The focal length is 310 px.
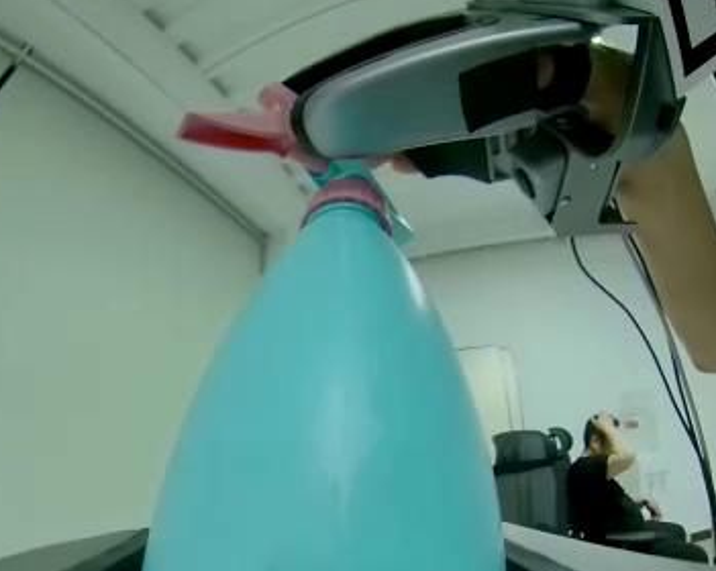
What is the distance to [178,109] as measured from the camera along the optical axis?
133.0 cm

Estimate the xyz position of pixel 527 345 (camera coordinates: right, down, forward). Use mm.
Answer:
(1389, 426, 2403)

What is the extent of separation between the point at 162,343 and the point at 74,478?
0.675 metres

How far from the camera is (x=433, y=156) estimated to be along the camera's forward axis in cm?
18.0

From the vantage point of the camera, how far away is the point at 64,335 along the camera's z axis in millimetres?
768

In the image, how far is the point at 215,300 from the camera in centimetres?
161.6

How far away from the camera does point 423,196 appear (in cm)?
257.8

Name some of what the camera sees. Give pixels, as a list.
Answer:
- bottle (327, 468)

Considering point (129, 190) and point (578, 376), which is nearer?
point (129, 190)

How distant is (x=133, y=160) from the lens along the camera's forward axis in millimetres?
1264

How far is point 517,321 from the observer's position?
252.5 centimetres

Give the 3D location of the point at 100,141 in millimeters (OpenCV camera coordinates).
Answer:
(-1070, -716, 1100)

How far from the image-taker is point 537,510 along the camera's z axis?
3.501 ft

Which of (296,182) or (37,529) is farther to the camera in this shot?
(296,182)

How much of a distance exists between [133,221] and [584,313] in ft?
10.331

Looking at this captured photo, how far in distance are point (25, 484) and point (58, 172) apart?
112.2 cm

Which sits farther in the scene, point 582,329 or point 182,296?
point 582,329

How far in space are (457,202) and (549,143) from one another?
2692 millimetres
